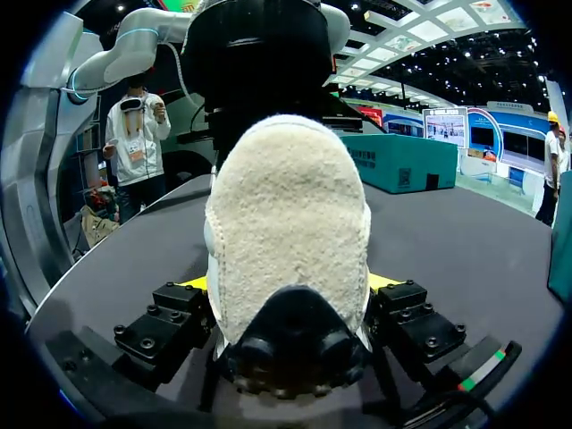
**Question:** What's the as-the-crow-flies distance from the surface at (337, 255) to the surface at (383, 104), in cm?
**Answer:** 741.5 centimetres

**Question:** What is the distance between the camera and the surface at (191, 150), in cm?
**Answer:** 227.1 centimetres

**Question:** How far does the surface at (206, 190) lie from the point of view of this shot, in cm?
**Answer:** 54.6 centimetres

**Question:** If I drew a straight line from the surface at (308, 246) to the surface at (206, 190), how long would it be, in cm?
**Answer:** 55.7 centimetres

**Question:** What's the depth of the surface at (387, 171) in this frame, in cm?
**Answer:** 40.7 centimetres

**Question:** Camera-to-surface at (308, 246) range, in cm?
**Answer:** 6.0 centimetres

